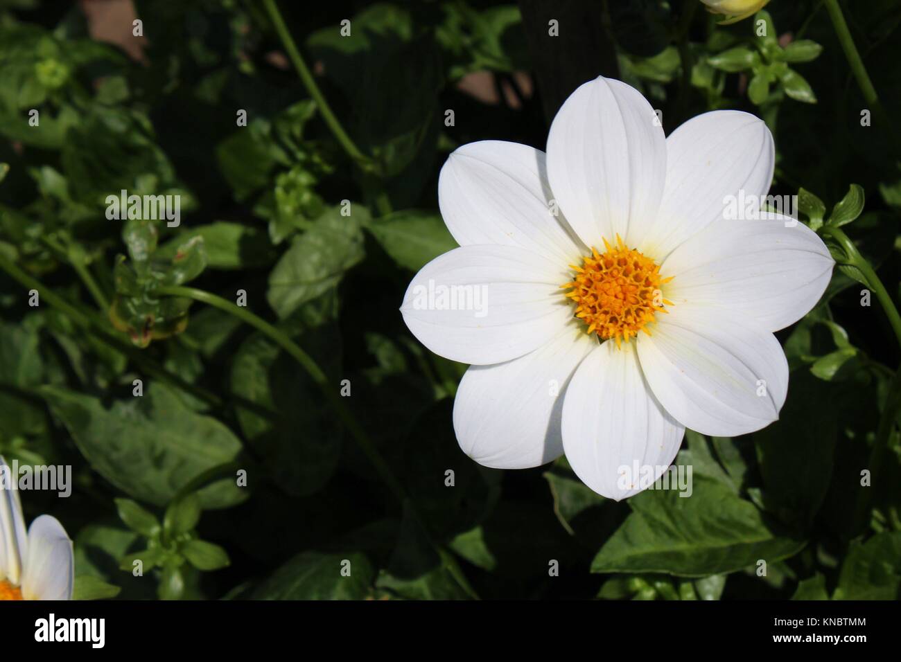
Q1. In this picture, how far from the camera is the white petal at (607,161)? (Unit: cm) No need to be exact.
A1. Approximately 27 cm.

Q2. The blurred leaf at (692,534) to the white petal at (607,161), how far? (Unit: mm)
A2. Estimated: 83 mm.

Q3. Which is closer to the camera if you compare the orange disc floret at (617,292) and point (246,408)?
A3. Closer: the orange disc floret at (617,292)

